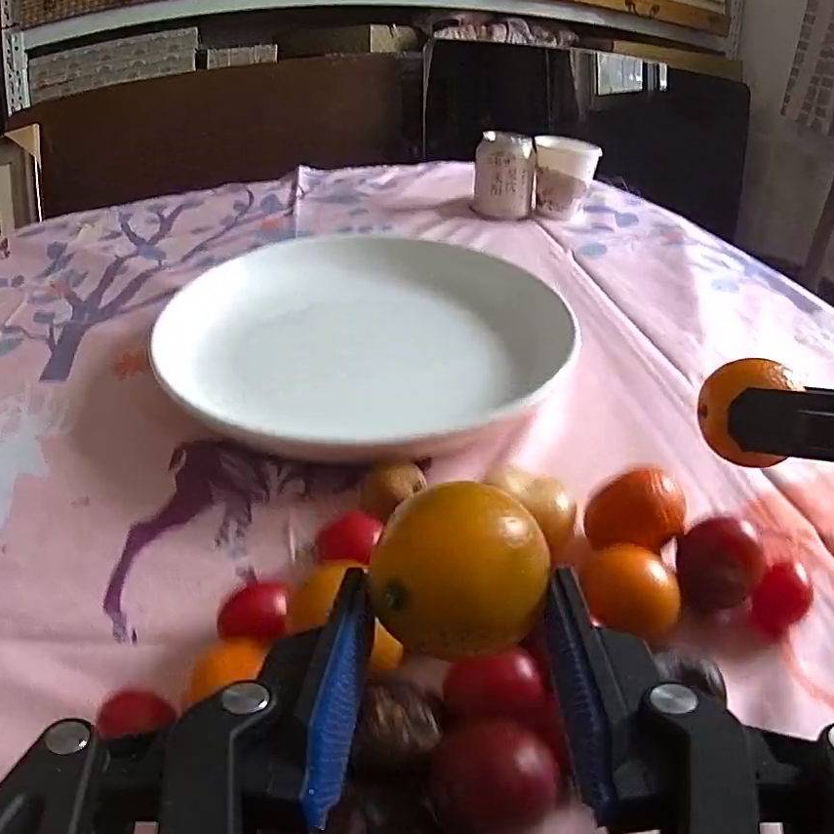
To grasp the yellow fruit located at x=462, y=564, the gripper must open about three centimetres.
Of the small red tomato located at x=782, y=595 and the white plate located at x=316, y=348, the lower depth value goes to the small red tomato.
